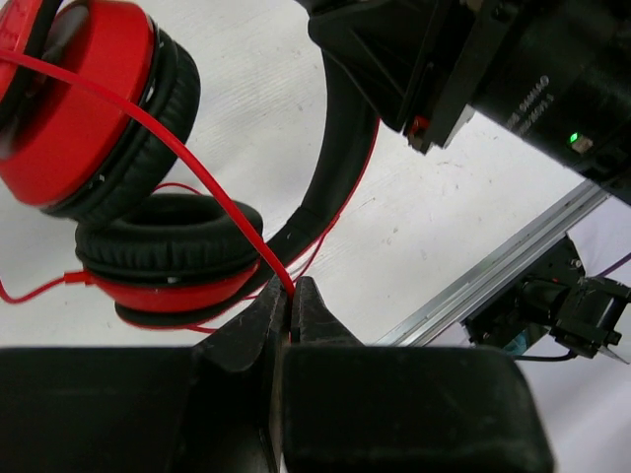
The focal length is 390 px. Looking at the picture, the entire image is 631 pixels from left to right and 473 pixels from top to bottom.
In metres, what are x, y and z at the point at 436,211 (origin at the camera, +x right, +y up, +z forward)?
(0.160, 0.036, 0.483)

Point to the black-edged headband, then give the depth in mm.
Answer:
[336, 168], 232 mm

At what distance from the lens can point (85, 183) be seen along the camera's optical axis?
0.136 m

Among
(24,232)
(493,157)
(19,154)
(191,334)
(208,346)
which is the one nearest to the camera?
(208,346)

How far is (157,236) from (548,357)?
1.920 ft

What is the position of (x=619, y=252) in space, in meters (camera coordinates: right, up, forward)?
(0.476, -0.019, 0.585)

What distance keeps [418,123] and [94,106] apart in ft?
0.432

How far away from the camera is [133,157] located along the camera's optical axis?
136 mm

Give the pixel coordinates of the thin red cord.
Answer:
[187, 159]

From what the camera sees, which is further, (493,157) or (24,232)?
(493,157)

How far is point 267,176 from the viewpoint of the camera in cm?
41.6

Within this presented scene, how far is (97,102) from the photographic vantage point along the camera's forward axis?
125mm

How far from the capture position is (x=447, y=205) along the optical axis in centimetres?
48.6

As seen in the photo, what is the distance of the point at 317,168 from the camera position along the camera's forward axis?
0.242m

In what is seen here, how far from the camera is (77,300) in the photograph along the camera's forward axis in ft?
1.236

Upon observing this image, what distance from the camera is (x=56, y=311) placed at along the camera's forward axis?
373 millimetres

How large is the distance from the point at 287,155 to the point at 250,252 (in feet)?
0.830

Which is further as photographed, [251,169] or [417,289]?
[417,289]

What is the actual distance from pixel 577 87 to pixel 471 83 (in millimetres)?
33

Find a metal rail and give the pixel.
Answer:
(493, 271)
